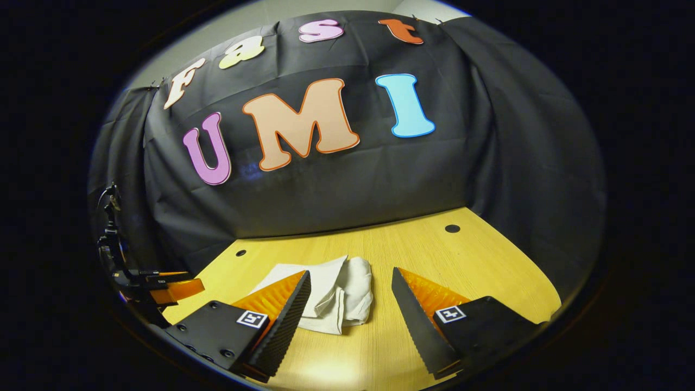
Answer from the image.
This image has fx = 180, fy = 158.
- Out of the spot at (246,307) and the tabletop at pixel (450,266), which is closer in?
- the spot at (246,307)
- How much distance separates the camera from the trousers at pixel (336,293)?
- 29.8 cm
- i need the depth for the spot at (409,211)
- 67.8 cm
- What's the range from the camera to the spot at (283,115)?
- 51.5 cm
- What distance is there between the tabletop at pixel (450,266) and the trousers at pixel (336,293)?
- 36.3 cm
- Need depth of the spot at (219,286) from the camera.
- 45.9 cm
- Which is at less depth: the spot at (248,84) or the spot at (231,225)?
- the spot at (248,84)
